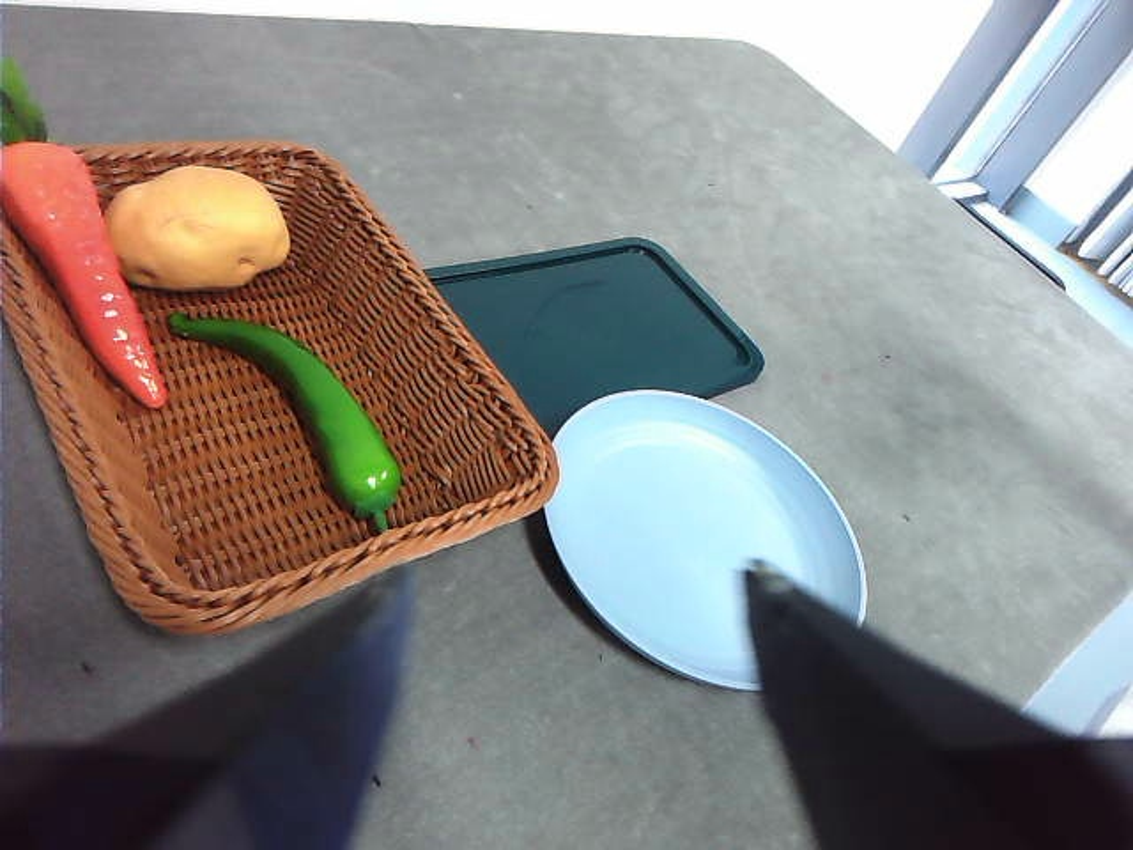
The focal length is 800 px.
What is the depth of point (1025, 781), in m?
0.07
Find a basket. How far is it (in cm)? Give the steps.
Position in the image: (464, 475)
Edge pixels: (51, 433), (429, 281)
Size in pixels = √((429 - 51)² + (433 - 281)²) = 407 px
True size ≈ 20.3 cm
Distance = focal length · true size / size in pixels = 800 · 20.3 / 407 = 39.9 cm
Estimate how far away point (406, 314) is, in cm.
45.1
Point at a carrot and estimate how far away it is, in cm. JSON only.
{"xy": [80, 257], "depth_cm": 37.4}
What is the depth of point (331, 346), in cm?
46.4
